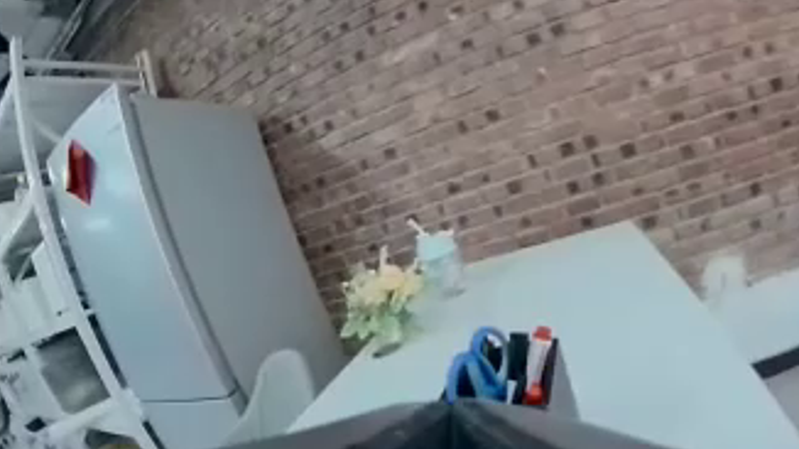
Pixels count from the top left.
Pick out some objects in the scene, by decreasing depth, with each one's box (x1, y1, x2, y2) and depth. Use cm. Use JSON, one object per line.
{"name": "white chair", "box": [228, 348, 316, 444], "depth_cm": 66.7}
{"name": "yellow flower bouquet", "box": [341, 248, 424, 353], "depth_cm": 64.7}
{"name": "red marker", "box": [522, 326, 554, 407], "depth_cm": 29.1}
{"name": "blue-handled scissors", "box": [444, 326, 507, 400], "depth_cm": 26.0}

